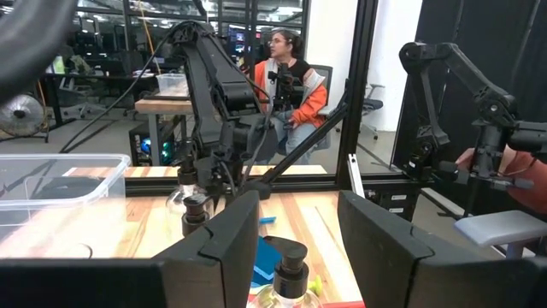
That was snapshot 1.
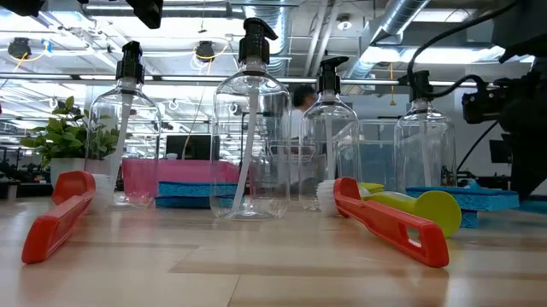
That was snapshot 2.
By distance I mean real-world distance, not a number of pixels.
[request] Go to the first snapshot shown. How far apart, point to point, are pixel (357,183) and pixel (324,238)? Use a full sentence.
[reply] Taking depth into account, pixel (357,183) and pixel (324,238) are 199 millimetres apart.
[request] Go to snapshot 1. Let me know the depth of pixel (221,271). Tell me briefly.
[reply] The distance between the lens and pixel (221,271) is 57 millimetres.
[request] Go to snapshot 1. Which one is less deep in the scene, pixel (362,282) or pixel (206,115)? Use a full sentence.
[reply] Between pixel (362,282) and pixel (206,115), the one that comes first in depth is pixel (362,282).
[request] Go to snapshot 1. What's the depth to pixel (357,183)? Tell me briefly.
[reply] The depth of pixel (357,183) is 698 millimetres.
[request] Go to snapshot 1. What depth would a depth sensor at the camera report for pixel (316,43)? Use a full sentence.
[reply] The distance from the camera to pixel (316,43) comes out to 3777 millimetres.
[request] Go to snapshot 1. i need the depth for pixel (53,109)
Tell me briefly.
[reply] Pixel (53,109) lies at roughly 3581 millimetres from the camera.
